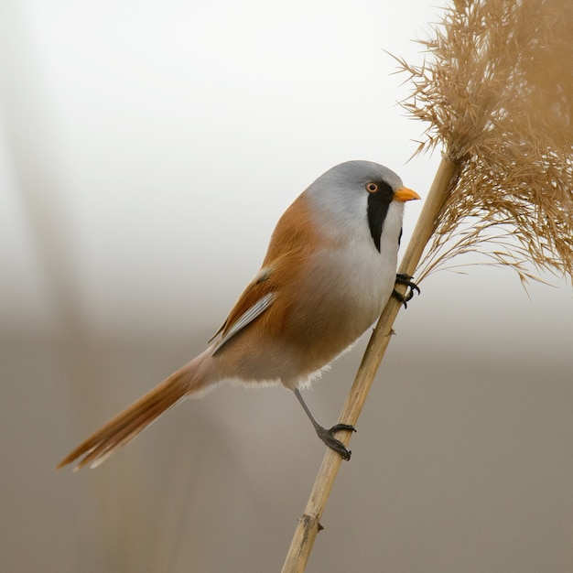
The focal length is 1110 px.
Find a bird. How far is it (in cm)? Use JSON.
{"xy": [294, 303], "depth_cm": 35.7}
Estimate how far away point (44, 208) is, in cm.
28.4
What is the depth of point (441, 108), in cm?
32.4
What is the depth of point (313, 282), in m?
0.35
